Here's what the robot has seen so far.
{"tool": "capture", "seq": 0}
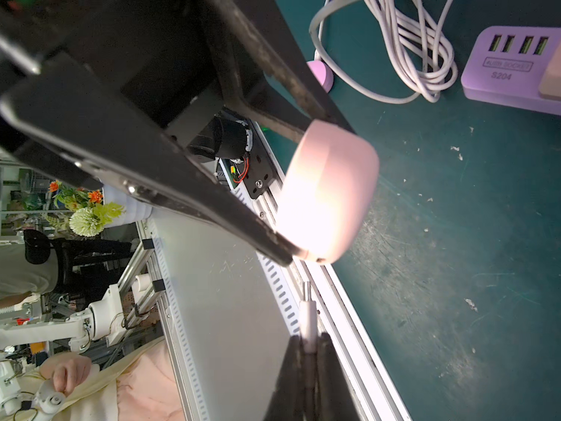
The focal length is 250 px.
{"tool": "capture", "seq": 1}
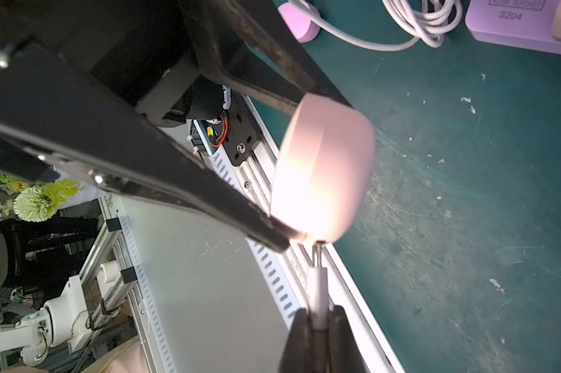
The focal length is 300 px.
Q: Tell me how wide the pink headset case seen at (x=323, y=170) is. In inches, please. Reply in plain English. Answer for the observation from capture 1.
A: 1.1 in
